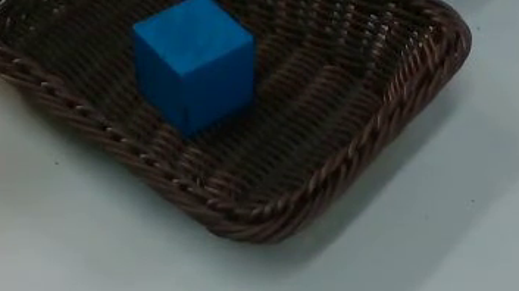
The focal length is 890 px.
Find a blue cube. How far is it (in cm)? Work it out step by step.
Location: (194, 63)
Edges: (167, 10), (225, 118)
Size in pixels = sqrt((225 - 167)^2 + (118 - 10)^2) = 123 px
Real size ≈ 7.0 cm
Depth = focal length * real size / size in pixels = 890 * 7.0 / 123 = 50.7 cm
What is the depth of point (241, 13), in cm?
57.1
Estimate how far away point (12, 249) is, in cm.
47.5
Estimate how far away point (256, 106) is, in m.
0.519
